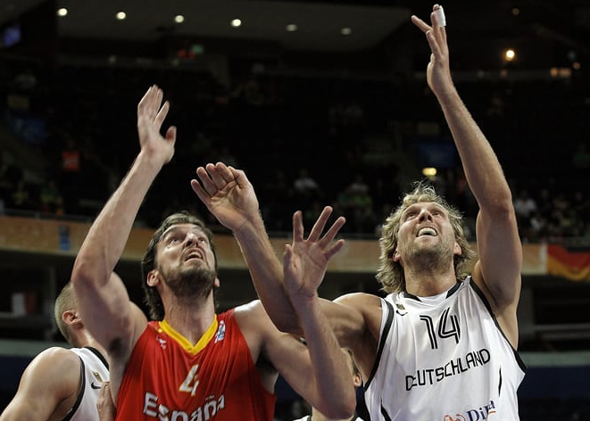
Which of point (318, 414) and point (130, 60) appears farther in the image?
point (130, 60)

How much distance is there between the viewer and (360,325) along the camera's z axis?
191 inches

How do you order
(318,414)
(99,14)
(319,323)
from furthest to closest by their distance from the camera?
(99,14) → (318,414) → (319,323)

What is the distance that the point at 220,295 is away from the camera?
2210cm

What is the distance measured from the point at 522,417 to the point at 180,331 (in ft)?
51.8

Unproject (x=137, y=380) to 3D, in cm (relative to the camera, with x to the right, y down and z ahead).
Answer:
(-75, 81, 450)

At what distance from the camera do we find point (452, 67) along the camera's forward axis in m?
30.7

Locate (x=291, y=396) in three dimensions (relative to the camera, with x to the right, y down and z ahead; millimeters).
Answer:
(-71, 3686, 18736)

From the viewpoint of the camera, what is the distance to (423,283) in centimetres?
512

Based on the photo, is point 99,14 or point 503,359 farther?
point 99,14

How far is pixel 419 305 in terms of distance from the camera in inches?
196

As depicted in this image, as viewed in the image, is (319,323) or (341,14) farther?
(341,14)

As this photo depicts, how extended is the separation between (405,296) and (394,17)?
2446 centimetres

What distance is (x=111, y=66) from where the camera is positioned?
1036 inches

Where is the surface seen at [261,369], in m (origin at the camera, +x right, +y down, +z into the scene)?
(-0.17, 0.79, 4.72)

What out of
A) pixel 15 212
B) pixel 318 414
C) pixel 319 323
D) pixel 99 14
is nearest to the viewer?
pixel 319 323

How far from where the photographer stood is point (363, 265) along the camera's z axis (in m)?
21.1

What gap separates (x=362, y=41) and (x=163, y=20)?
22.5 ft

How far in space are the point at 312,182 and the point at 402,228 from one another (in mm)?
17803

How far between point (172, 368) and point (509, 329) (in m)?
1.72

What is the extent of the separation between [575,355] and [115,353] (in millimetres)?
17789

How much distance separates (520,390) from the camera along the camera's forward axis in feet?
65.1

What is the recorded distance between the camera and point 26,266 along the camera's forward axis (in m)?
20.4
